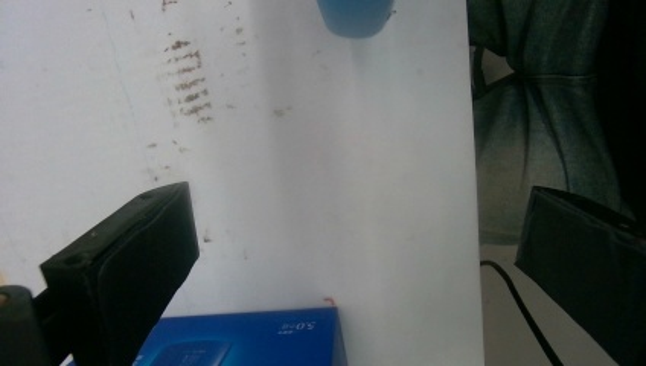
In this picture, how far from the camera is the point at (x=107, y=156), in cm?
31.7 cm
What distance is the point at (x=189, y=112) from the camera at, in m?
0.299 m
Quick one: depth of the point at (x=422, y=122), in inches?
11.2 in
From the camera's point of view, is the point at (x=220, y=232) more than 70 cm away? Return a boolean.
false
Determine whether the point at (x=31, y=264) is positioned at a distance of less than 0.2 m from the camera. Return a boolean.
false
